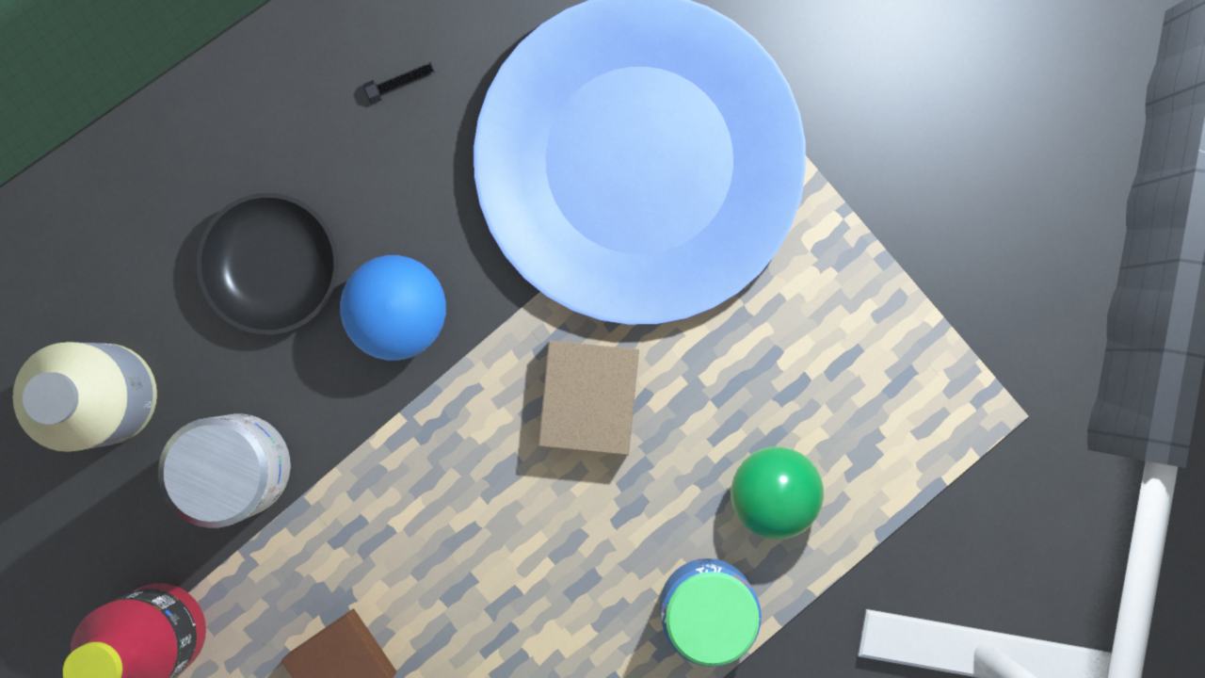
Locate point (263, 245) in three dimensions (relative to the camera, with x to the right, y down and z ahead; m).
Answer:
(-0.218, -0.060, 1.710)

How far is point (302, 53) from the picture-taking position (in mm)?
1715

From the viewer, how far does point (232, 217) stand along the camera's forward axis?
170.0 cm

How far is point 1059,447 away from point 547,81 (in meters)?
0.405

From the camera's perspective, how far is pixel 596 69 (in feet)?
5.598

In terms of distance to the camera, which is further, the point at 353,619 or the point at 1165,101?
the point at 353,619

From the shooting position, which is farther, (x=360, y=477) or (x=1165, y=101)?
(x=360, y=477)

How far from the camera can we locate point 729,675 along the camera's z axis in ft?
5.615

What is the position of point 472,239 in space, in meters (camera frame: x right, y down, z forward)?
(-0.084, -0.064, 1.714)

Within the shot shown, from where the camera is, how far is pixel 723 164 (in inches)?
67.22

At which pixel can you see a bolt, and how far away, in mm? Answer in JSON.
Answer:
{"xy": [393, 83], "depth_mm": 1706}

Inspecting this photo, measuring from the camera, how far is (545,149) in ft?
5.602

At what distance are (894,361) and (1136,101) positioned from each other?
229mm

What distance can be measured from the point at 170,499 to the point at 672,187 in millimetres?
378

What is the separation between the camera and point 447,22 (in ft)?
5.625

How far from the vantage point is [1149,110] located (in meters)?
1.397

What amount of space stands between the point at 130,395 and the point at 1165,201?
2.128ft

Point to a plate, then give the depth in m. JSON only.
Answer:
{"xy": [639, 159], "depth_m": 1.707}
